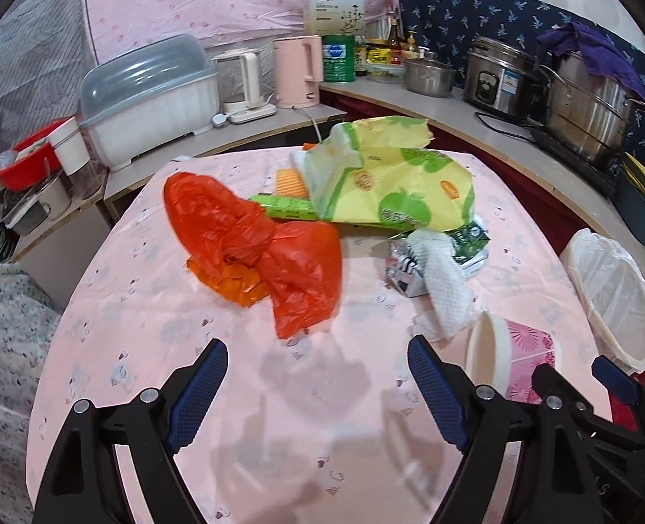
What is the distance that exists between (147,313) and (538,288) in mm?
442

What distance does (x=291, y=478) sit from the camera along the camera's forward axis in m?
0.142

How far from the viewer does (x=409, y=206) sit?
0.234m

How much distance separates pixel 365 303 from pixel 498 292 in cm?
15.0

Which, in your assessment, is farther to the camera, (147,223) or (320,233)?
(147,223)

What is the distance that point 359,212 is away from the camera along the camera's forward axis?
9.61 inches

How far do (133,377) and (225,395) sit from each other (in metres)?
0.101

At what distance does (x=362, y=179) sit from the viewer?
0.241 m

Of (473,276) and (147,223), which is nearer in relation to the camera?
(473,276)

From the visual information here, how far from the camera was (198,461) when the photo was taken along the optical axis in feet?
0.479

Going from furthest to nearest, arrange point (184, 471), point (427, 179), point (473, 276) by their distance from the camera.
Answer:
point (473, 276)
point (427, 179)
point (184, 471)

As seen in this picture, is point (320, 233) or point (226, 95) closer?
point (320, 233)

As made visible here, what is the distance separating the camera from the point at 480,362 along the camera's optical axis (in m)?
0.181

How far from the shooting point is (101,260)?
0.979 feet

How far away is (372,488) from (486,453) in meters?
0.141

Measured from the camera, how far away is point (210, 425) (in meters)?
0.168

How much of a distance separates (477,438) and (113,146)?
0.800 meters

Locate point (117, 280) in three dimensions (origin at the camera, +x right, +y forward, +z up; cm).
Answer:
(-26.5, 27.2, -2.3)

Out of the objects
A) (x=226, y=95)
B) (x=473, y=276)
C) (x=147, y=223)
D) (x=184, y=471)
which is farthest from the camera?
(x=226, y=95)

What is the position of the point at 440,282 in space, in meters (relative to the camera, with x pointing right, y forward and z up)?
(0.100, 0.212, -0.017)

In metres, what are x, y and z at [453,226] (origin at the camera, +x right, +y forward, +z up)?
(0.133, 0.248, 0.036)

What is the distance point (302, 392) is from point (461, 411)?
148mm

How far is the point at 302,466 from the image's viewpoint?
14.8cm
